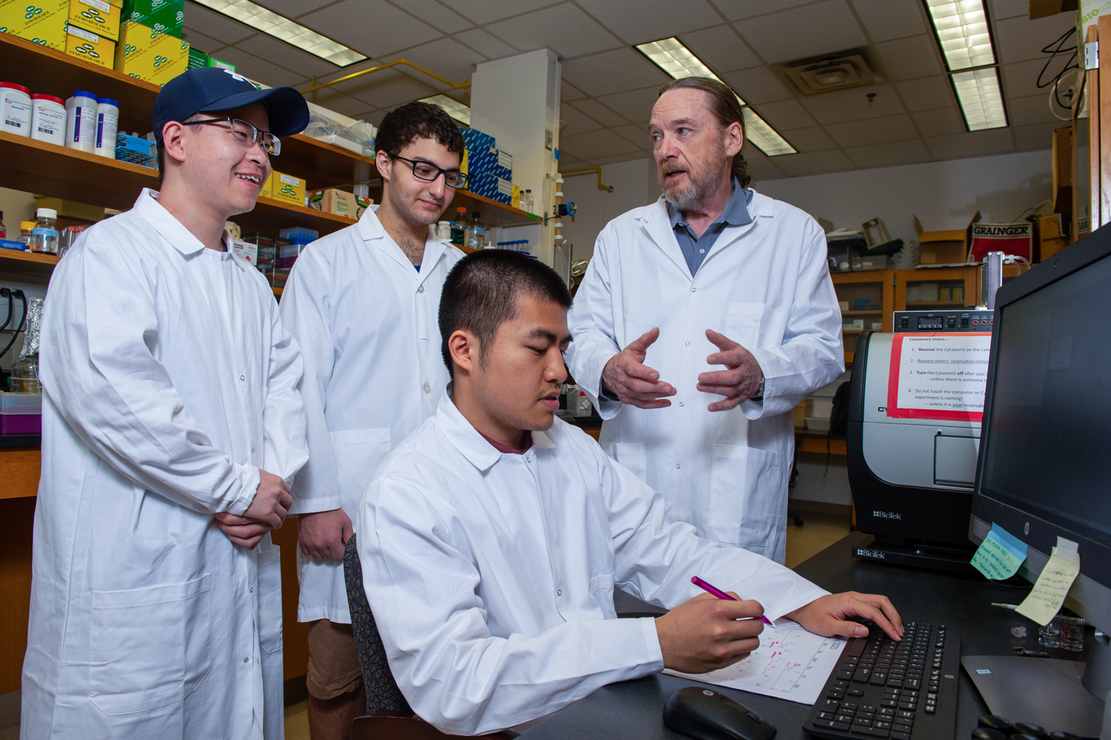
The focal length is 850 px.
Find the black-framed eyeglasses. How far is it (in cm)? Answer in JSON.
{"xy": [246, 133], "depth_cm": 139.9}
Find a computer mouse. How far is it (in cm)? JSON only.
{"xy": [714, 717], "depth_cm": 73.5}
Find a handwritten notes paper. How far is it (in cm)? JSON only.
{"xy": [1052, 583], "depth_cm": 80.1}
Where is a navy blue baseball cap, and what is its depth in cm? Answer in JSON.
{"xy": [227, 98], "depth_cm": 135.9}
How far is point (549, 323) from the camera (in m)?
1.106
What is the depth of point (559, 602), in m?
1.051
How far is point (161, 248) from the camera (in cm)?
129.4
